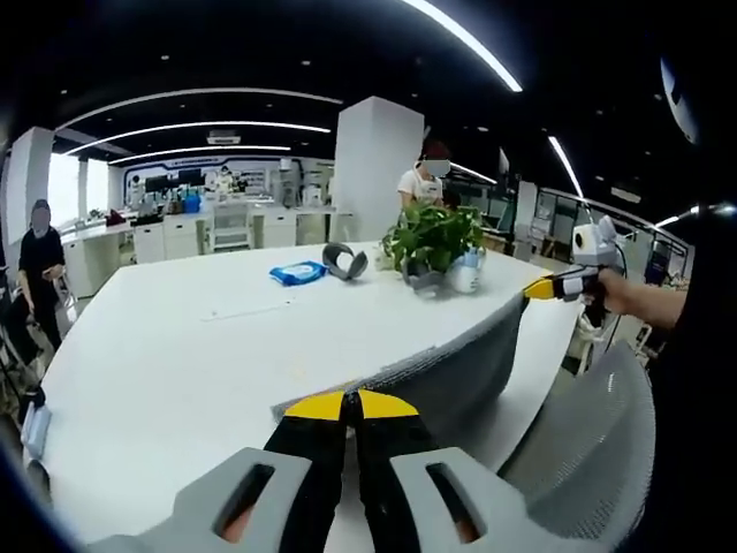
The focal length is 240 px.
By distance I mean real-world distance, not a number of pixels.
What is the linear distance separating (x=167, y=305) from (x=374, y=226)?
10.468 ft

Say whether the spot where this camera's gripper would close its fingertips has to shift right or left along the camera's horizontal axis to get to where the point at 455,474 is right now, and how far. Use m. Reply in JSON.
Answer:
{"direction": "right", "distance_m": 0.028}

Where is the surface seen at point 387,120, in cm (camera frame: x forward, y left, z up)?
(309.0, -42.9, 241.3)

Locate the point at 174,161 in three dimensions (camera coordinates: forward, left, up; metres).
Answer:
(4.355, 4.747, 3.047)

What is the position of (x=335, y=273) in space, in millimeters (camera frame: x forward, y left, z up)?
(841, 81, 24)

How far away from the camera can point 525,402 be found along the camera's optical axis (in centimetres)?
32.5

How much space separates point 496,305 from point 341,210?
10.443ft

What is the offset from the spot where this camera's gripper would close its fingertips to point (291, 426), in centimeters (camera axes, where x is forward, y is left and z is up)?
(-5.4, 2.1, 0.0)

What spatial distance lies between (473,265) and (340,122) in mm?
4100

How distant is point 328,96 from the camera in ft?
10.53

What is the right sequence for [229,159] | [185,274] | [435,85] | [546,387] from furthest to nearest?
1. [229,159]
2. [435,85]
3. [185,274]
4. [546,387]

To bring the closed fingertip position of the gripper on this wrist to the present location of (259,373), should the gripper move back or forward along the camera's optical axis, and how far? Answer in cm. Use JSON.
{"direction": "forward", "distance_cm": 24.6}

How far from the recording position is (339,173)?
3.87 m

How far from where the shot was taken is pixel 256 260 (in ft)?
3.09

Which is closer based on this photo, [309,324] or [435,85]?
[309,324]

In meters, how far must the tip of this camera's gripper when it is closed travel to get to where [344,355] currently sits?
0.34

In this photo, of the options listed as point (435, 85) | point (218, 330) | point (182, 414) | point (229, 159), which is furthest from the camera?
point (229, 159)

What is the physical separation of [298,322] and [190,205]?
131.47 inches

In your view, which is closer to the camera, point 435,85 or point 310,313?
point 310,313

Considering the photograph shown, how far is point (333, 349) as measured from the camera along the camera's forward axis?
0.46 metres

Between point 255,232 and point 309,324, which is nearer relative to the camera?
point 309,324

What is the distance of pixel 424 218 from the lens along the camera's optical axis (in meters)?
0.82

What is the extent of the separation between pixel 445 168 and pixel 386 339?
59.87 inches

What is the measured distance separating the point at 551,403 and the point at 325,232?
3972 millimetres

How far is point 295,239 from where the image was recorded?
289.3 cm

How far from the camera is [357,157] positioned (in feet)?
11.10

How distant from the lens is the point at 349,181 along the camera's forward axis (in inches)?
142.46
